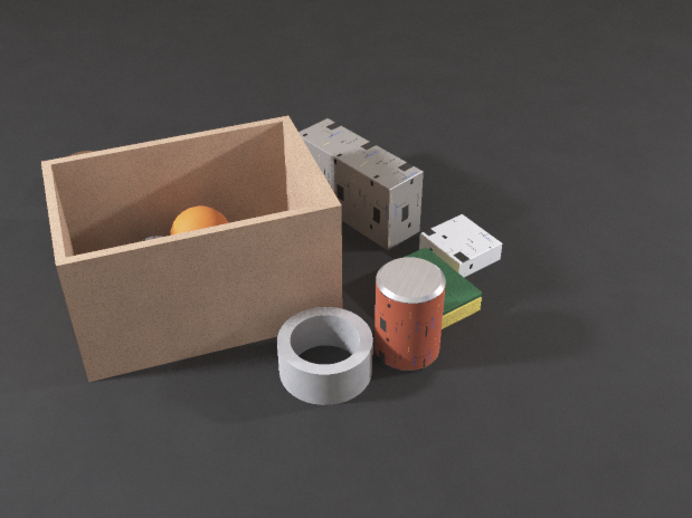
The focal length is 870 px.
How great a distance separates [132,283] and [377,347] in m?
0.280

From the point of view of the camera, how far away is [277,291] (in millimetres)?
978

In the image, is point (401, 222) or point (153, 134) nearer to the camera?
point (401, 222)

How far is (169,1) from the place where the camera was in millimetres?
1764

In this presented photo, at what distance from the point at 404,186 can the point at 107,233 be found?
1.231 feet

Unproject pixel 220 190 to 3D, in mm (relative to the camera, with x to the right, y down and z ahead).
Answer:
(-158, -87, 1099)

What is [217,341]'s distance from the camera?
3.258ft

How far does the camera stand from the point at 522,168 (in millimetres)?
1289

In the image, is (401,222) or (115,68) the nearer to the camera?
(401,222)

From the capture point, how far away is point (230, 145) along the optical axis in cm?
106.4

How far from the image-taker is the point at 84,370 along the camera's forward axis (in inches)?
38.57

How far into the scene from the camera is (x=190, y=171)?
3.501ft

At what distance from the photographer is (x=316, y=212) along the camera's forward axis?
92.7cm

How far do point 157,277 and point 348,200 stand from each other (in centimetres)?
33.5

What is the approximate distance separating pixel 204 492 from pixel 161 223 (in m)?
0.381

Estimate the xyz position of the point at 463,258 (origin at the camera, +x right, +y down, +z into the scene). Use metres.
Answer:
(0.145, -0.001, 1.087)
